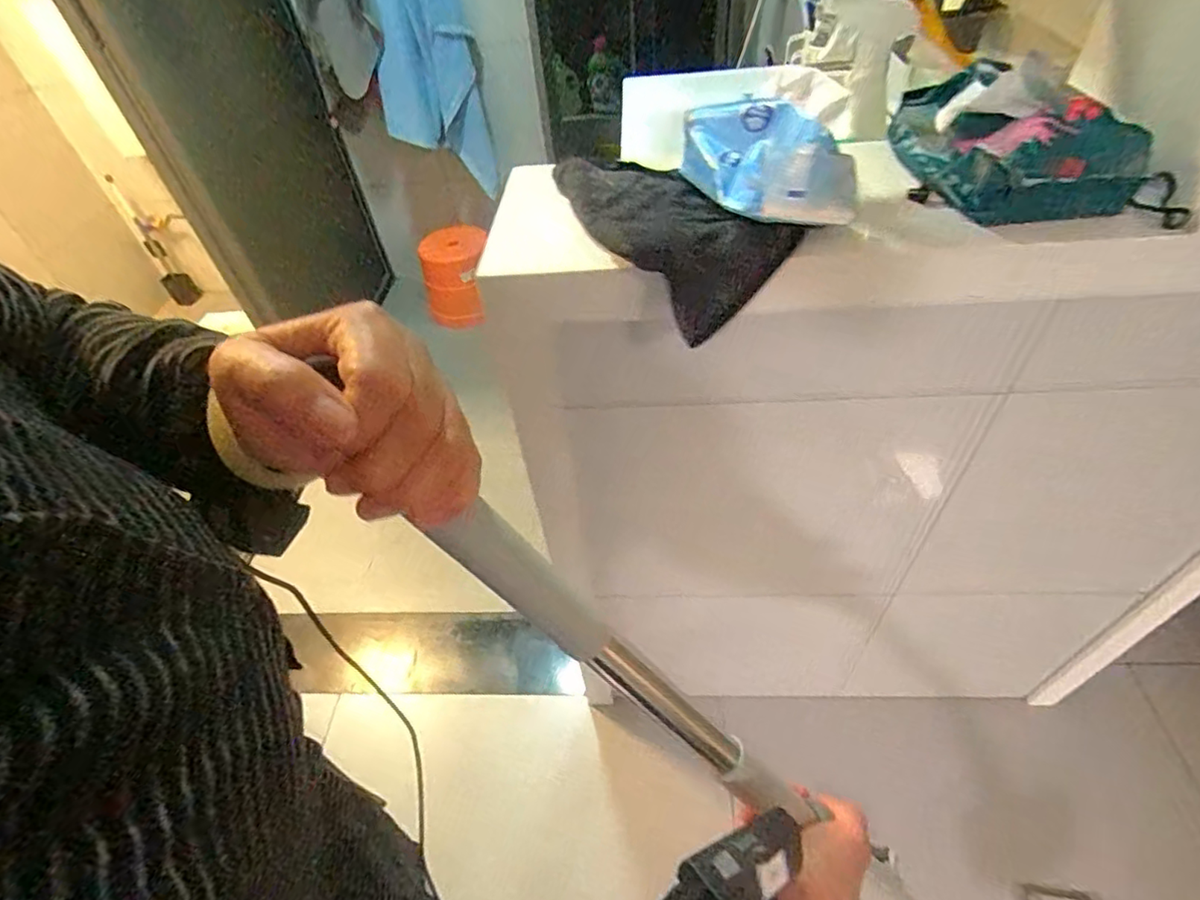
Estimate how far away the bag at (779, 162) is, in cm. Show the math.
Edges: (679, 167), (855, 167)
Real size ≈ 14.6 cm
Size in the image = 855 - 679 = 176 px
Focal length ≈ 590 px
Distance from the camera = focal length · real size / size in the image = 590 · 14.6 / 176 = 48.9 cm
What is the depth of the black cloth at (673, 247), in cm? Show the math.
Edges: (565, 158), (718, 331)
Real size ≈ 20.7 cm
Size in the image = √((718 - 565)² + (331 - 158)²) = 231 px
Distance from the camera = focal length · real size / size in the image = 590 · 20.7 / 231 = 52.9 cm
